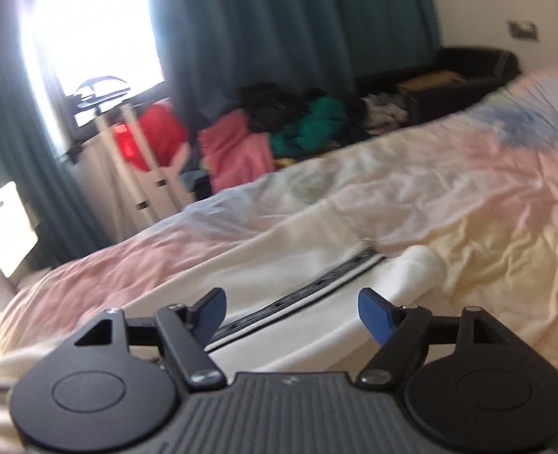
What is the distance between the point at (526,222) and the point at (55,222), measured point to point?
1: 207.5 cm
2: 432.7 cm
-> 1: 207.5 cm
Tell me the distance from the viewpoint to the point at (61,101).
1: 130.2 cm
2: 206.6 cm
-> 1: 130.2 cm
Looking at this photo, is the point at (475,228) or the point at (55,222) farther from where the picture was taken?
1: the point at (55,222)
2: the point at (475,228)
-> 1: the point at (55,222)
